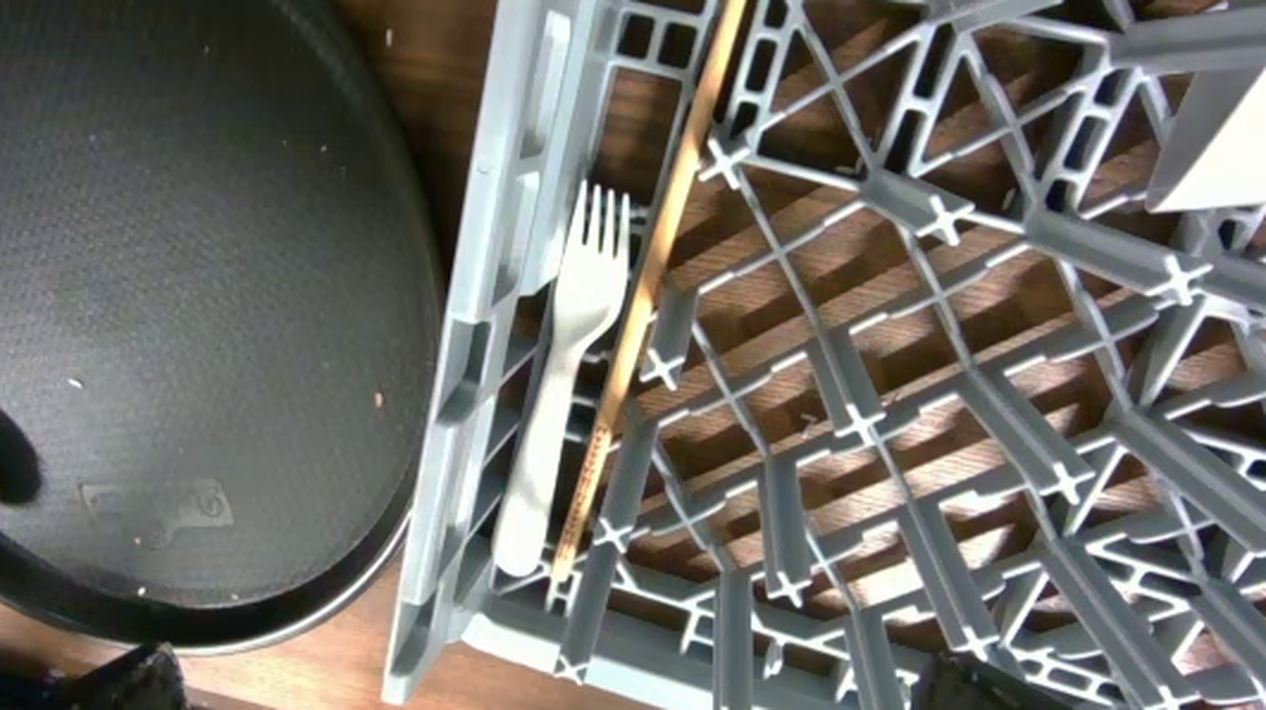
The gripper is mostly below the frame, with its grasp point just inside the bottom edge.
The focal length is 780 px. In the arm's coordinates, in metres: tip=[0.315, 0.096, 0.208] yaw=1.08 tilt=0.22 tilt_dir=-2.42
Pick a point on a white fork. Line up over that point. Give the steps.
White fork: pixel (592, 275)
Going straight down, the gripper lands at: (651, 362)
Gap right in the image ≈ -0.025 m
Gap up in the image ≈ 0.015 m
Image right, in the arm's axes = (cos(yaw), sin(yaw)) = (cos(1.08), sin(1.08)) = (0.471, 0.882)
Image up, in the arm's axes = (-sin(yaw), cos(yaw)) = (-0.882, 0.471)
Move = gap right × image right + gap up × image up = -0.025 × (0.471, 0.882) + 0.015 × (-0.882, 0.471) = (-0.025, -0.015) m
Target = tip + move = (0.315, 0.096) + (-0.025, -0.015) = (0.290, 0.081) m
Length of the move = √((-0.025)² + (-0.015)²) = 0.029 m
Lined up before moving (within 0.02 m)? 0.029 ≥ 0.02, so no
